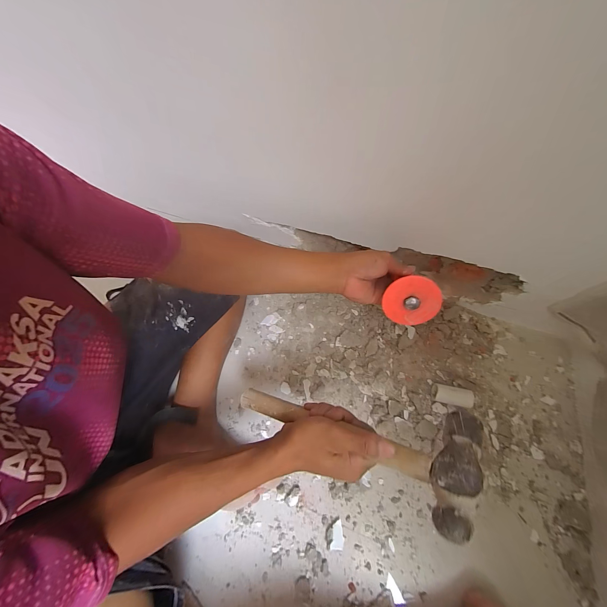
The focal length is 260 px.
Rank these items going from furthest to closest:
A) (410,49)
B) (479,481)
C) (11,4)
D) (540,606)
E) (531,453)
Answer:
(11,4), (531,453), (540,606), (410,49), (479,481)

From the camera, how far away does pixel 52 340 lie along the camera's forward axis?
23.9cm

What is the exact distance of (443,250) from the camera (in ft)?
1.518

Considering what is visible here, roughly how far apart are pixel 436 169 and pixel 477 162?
0.170 ft

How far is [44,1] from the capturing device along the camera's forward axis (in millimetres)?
1345

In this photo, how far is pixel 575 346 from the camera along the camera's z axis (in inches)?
20.63

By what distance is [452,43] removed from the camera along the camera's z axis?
0.259m

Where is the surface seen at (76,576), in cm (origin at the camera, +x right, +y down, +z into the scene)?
(-19.6, 23.6, 22.6)

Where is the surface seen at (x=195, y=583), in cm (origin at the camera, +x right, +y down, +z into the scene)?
(-16.5, 42.8, 39.9)

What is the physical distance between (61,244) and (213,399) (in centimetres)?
34.8

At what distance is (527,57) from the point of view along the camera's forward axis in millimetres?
263

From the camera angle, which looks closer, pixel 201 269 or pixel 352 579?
pixel 201 269

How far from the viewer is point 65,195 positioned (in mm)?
219

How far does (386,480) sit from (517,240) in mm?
452

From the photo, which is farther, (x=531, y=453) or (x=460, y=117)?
(x=531, y=453)

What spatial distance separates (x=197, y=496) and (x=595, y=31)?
0.604 m

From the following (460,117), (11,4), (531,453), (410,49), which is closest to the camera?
(410,49)

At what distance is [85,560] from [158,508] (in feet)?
0.206

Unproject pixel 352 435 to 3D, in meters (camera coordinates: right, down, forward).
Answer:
(0.052, 0.140, 0.276)

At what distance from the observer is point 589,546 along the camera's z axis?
39.5cm

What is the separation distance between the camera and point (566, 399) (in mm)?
490

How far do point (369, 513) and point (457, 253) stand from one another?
1.514 ft

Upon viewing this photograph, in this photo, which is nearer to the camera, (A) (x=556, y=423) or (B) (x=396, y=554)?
(B) (x=396, y=554)
